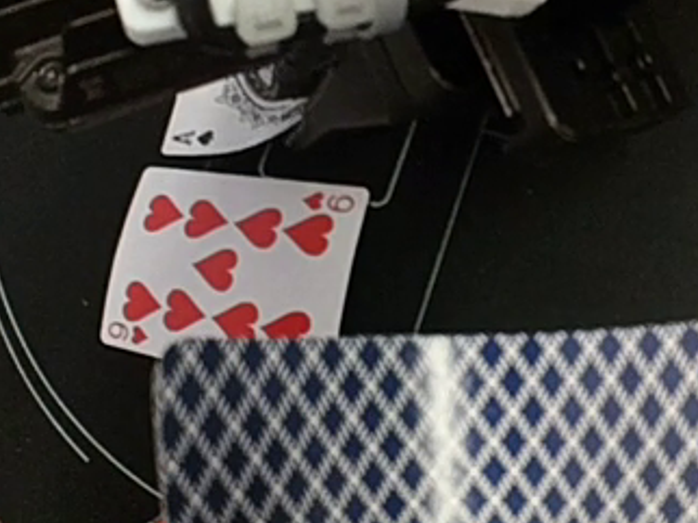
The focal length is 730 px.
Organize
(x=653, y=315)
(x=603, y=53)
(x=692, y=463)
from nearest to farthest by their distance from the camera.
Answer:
(x=692, y=463)
(x=603, y=53)
(x=653, y=315)

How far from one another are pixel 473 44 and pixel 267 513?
9.8 cm

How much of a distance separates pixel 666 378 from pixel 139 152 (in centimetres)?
22.1

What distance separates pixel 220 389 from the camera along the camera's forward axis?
6.4cm

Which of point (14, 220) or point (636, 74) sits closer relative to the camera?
point (636, 74)

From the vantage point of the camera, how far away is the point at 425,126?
21.4 cm

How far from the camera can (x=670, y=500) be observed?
0.06 metres

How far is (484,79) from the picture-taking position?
0.469 feet

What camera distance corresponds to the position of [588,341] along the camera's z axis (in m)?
0.06

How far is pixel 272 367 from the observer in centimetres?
6.4

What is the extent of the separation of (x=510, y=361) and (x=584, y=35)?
10.4cm

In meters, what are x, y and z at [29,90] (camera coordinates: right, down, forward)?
(-0.047, -0.024, 0.098)

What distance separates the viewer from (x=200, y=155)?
0.788 feet

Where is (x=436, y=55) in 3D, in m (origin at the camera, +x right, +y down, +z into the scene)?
(0.018, -0.042, 0.145)

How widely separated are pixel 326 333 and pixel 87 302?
0.09 metres

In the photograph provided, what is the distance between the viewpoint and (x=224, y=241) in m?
0.23

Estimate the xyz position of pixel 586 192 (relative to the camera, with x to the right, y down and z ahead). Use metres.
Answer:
(0.065, -0.019, 0.192)

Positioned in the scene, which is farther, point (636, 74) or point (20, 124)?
point (20, 124)

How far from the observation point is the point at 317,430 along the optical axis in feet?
0.21

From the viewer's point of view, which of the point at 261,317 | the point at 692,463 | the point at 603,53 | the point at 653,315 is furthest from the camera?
the point at 261,317

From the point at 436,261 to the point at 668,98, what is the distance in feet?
0.26

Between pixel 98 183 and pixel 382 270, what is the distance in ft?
0.38

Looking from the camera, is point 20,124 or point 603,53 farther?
point 20,124
